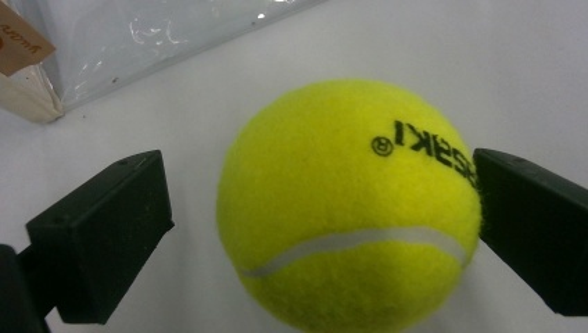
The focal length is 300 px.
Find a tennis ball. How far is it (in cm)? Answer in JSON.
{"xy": [348, 203], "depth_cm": 5.4}
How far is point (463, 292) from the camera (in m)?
0.11
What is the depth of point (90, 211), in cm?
5.6
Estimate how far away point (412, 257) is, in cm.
5.3
